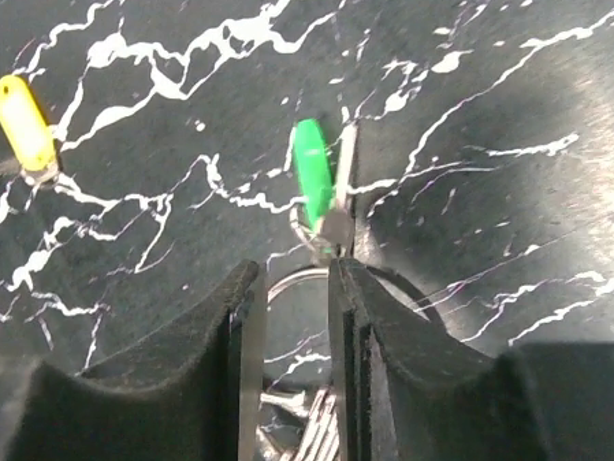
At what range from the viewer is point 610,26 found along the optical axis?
161 mm

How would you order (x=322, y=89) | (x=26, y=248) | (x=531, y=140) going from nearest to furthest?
(x=531, y=140) → (x=322, y=89) → (x=26, y=248)

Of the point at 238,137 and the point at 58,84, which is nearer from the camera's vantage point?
the point at 238,137

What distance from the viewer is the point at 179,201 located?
231mm

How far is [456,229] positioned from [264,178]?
7.6 cm

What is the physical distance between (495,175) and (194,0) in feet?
0.44

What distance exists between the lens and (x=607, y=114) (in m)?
0.17

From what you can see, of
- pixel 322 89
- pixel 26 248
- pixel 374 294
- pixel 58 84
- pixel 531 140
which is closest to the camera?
pixel 374 294

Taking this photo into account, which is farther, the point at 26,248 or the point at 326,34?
the point at 26,248

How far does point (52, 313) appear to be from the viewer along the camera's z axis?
270mm

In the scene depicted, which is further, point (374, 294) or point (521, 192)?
point (521, 192)

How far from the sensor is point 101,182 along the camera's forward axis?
24.4 centimetres

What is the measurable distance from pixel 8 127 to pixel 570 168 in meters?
0.24

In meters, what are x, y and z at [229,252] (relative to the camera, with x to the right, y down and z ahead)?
(-0.033, 0.009, 0.226)

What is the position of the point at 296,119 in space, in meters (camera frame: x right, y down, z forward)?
(-0.004, -0.043, 0.204)

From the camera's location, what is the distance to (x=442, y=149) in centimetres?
18.7

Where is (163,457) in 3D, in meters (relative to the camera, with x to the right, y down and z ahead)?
(-0.014, 0.023, 0.055)

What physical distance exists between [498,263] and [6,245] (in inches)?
9.32

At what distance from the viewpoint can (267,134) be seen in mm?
210

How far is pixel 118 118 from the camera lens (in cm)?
23.5

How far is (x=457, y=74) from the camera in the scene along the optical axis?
0.590ft

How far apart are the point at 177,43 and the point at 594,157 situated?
162mm

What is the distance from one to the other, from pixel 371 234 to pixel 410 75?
0.06 meters
